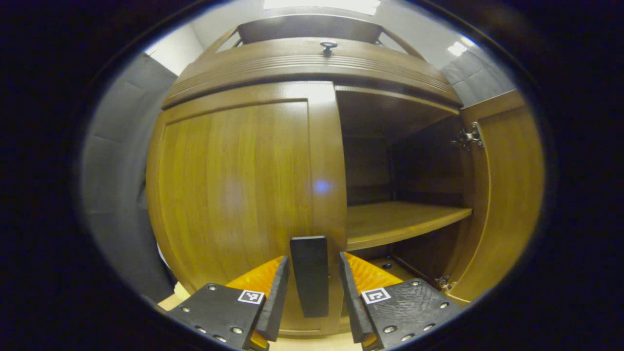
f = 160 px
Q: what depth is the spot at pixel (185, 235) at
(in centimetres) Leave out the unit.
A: 14.0
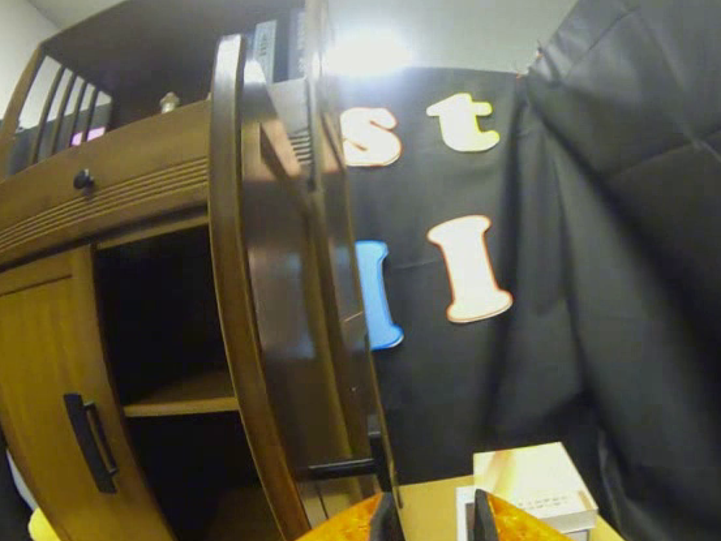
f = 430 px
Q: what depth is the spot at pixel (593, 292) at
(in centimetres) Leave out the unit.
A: 89.5
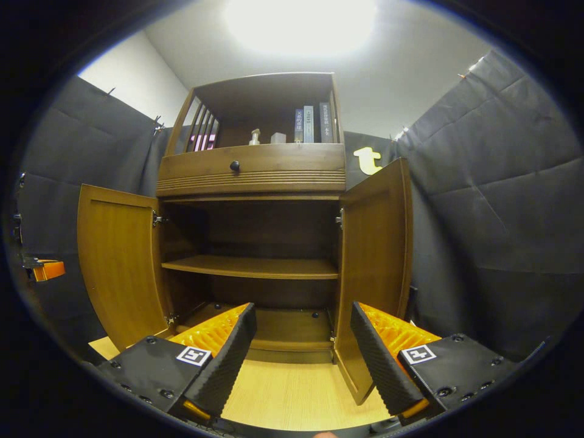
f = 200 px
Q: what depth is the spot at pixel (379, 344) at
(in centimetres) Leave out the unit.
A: 7.6
